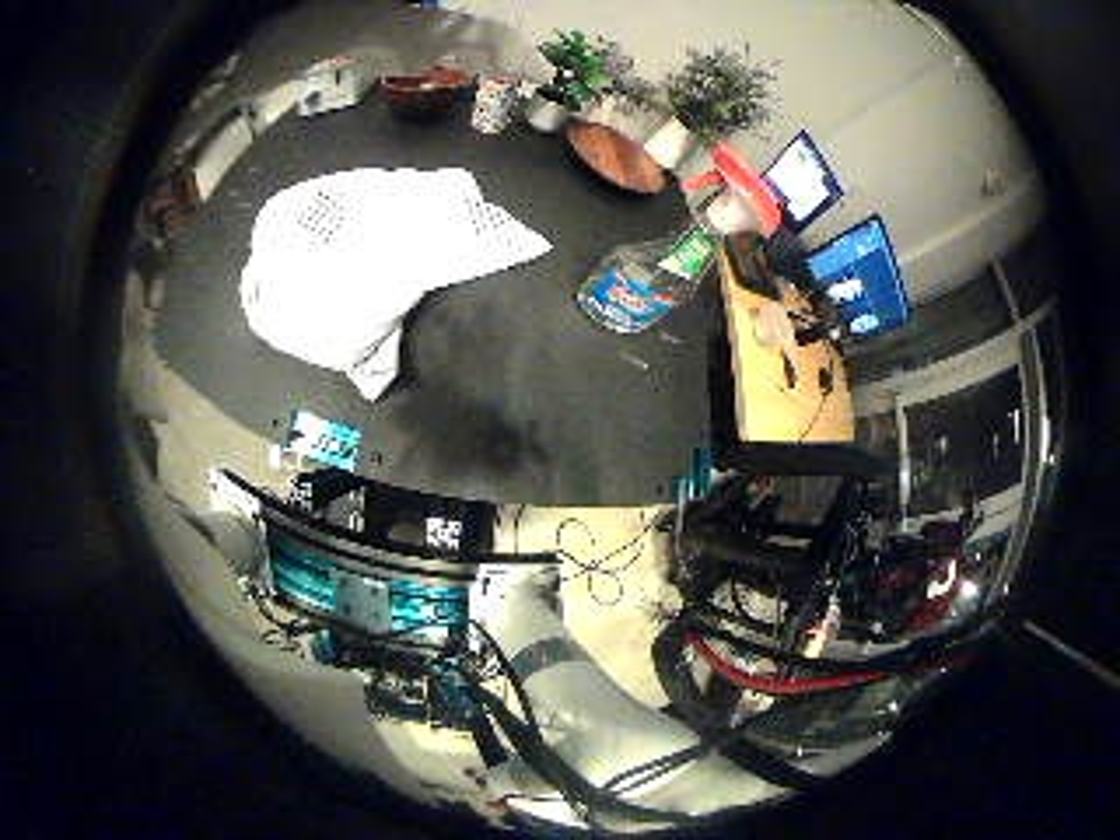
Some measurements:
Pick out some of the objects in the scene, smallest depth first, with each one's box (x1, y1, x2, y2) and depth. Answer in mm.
clear spray bottle: [578, 144, 780, 332]; 310 mm
brown wooden bowl: [567, 119, 668, 196]; 516 mm
wooden desk: [721, 256, 854, 444]; 582 mm

